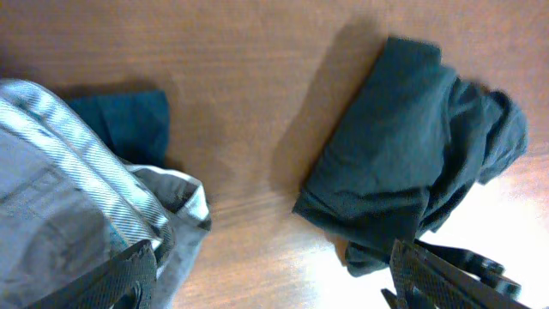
1. Could you estimate how far the garment located at (430, 136) is from the camera?
Roughly 31 cm.
2. How far left/right must the TCP travel to sit in line with the garment located at (430, 136)?
For the garment located at (430, 136): 17 cm right.
3. Is the dark cloth located at (126, 117) less than 10 cm away from the gripper tips or not? Answer yes or no.
No.
